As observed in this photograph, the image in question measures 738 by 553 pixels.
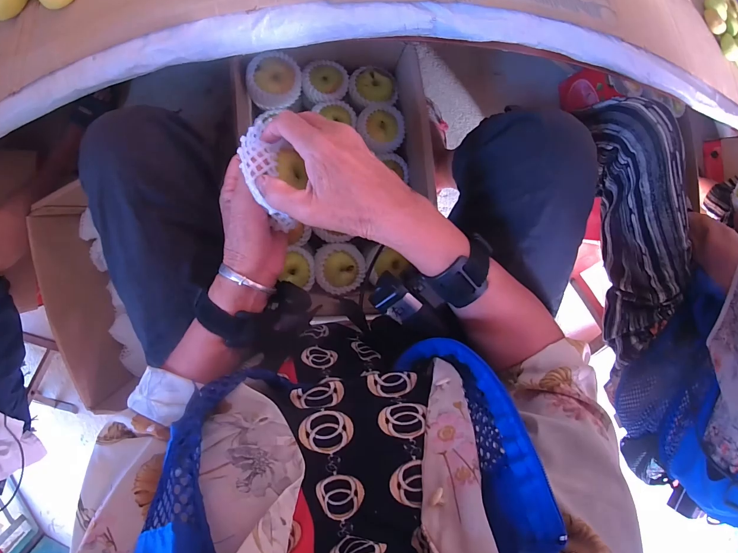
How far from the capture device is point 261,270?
0.280 m

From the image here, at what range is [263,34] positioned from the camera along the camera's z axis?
0.968 feet

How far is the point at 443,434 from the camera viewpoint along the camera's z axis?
21.5 cm

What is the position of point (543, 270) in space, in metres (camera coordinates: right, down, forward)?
(0.160, -0.005, 0.304)

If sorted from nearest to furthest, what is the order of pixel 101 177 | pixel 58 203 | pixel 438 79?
pixel 101 177 → pixel 58 203 → pixel 438 79

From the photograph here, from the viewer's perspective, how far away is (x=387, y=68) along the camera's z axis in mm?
541

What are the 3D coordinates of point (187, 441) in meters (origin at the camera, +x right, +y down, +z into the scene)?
(-0.104, 0.100, 0.182)

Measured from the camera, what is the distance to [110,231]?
0.257 metres

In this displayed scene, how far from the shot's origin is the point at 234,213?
26.7 centimetres

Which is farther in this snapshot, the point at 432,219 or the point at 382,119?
the point at 382,119

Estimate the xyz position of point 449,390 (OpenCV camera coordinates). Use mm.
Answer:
(60, 80, 248)

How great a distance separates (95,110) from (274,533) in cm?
85.2

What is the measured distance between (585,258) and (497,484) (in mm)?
799

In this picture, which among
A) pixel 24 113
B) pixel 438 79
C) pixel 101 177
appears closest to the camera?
pixel 101 177

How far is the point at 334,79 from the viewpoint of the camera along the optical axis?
521 millimetres

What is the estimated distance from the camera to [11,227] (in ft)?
1.271

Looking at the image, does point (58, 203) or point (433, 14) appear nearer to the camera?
point (433, 14)

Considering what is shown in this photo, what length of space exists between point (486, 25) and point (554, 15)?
0.108m

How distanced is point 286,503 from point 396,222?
0.637ft

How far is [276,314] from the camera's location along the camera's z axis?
31.8 centimetres

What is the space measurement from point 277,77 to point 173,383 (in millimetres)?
435

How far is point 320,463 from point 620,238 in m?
0.485

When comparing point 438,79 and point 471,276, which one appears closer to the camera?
point 471,276
